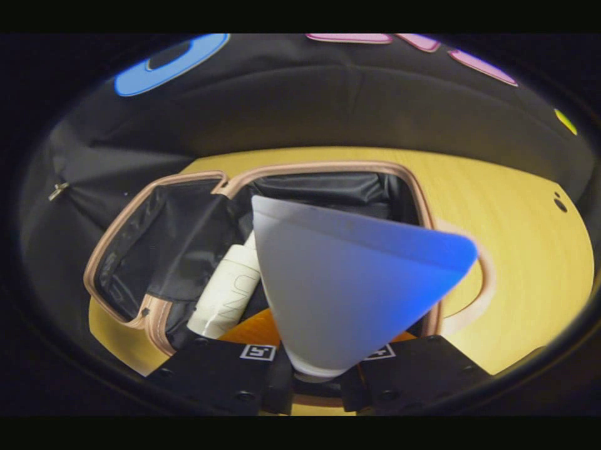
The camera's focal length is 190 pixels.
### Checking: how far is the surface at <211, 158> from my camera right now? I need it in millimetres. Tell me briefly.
The distance from the camera to the surface at <211, 158> is 484 mm.

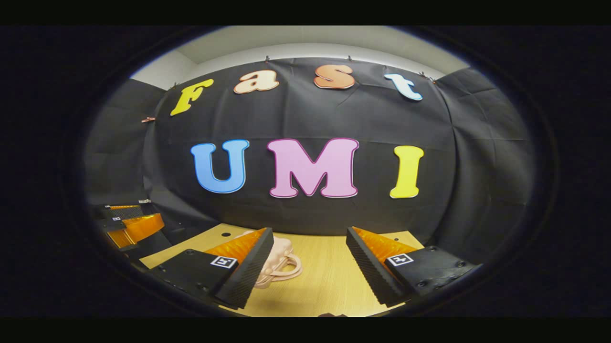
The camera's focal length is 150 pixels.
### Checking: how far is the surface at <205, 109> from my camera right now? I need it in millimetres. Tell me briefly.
The distance from the camera to the surface at <205, 109> is 501 mm.

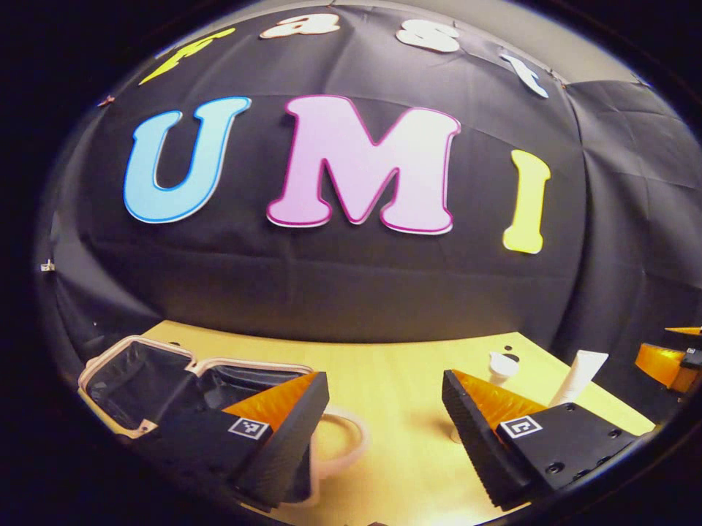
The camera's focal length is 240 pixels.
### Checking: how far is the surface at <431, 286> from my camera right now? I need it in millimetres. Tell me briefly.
The distance from the camera to the surface at <431, 286> is 489 mm.

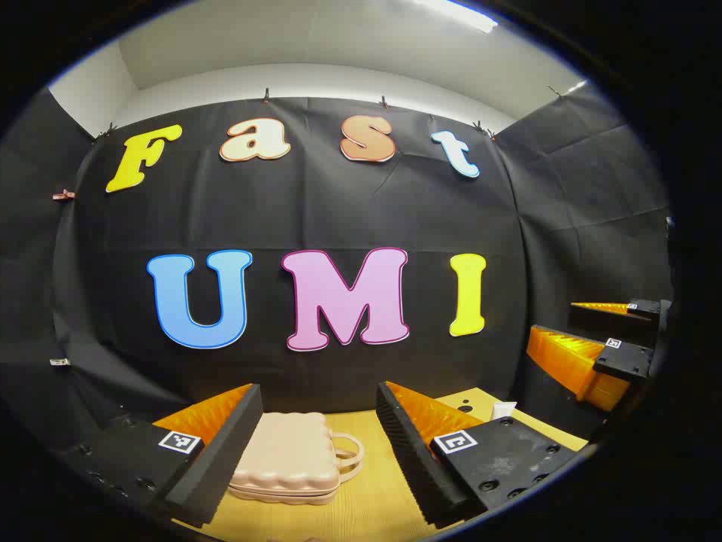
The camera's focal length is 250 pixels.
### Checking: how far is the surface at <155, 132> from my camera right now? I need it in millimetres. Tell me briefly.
The distance from the camera to the surface at <155, 132> is 542 mm.

